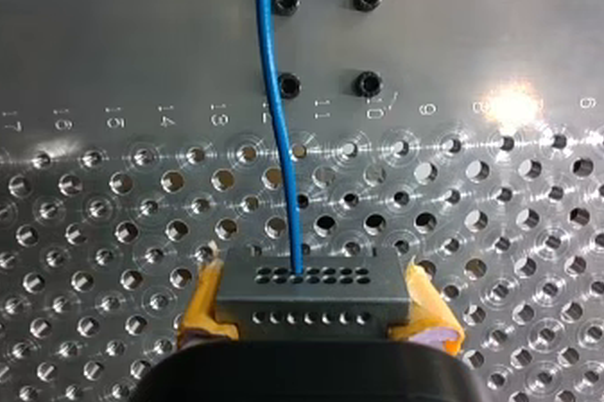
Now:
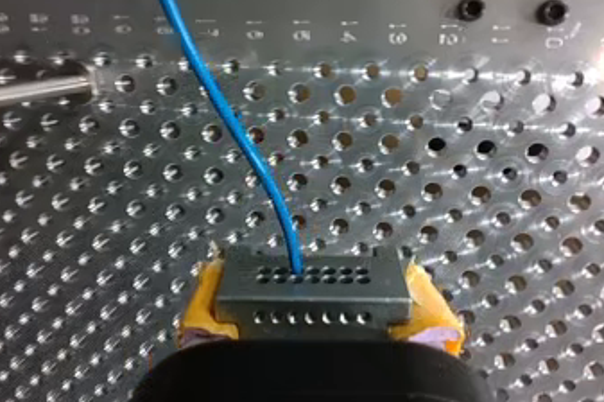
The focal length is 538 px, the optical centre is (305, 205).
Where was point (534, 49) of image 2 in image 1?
[357, 121]
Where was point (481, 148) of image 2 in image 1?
[323, 223]
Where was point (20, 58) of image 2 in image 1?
out of view
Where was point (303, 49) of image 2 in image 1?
[120, 137]
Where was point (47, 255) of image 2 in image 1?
out of view
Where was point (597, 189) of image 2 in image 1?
[441, 254]
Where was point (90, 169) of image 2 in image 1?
out of view
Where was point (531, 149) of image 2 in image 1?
[372, 220]
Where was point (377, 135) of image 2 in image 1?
[213, 221]
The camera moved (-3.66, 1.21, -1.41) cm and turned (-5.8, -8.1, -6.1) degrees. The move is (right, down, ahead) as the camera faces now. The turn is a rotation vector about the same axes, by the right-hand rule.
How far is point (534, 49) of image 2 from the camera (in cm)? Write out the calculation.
In image 1: (357, 121)
Lens distortion: small
With the camera's turn undone = (357, 121) rotated by (5.8, 8.1, 6.1) degrees = (449, 72)
Shift in x = 449 - 534 = -85 px
Pixels from centre = 449 - 305 = 144 px
Depth = (focal length * move right - pixels from centre * move ahead) / shift = (538 * (-3.66) - 144 * (-1.41)) / (-85) = (-1969.08 - (-203.04)) / (-85) = -1766.04 / (-85) = 20.8 cm
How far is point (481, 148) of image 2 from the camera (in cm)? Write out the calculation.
In image 1: (323, 223)
Lens distortion: small
With the camera's turn undone = (323, 223) rotated by (5.8, 8.1, 6.1) degrees = (401, 174)
Shift in x = 401 - 481 = -80 px
Pixels from centre = 401 - 305 = 96 px
Depth = (focal length * move right - pixels from centre * move ahead) / shift = (538 * (-3.66) - 96 * (-1.41)) / (-80) = (-1969.08 - (-135.36)) / (-80) = -1833.72 / (-80) = 22.9 cm
